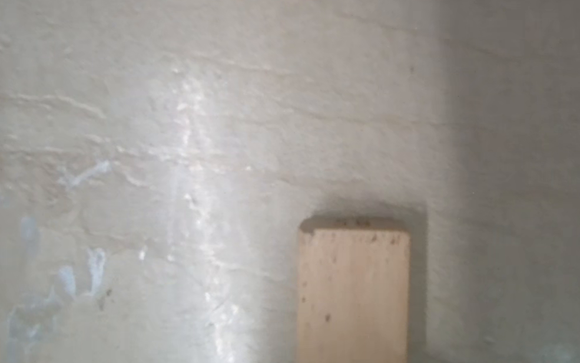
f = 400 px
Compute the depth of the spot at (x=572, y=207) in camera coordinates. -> 92 millimeters
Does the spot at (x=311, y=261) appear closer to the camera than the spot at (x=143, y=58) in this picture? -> Yep
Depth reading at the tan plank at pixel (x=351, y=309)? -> 84 millimeters
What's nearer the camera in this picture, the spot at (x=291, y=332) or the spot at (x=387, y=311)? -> The spot at (x=387, y=311)
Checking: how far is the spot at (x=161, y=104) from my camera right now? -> 106 millimeters
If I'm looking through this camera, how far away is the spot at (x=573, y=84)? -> 90 millimeters
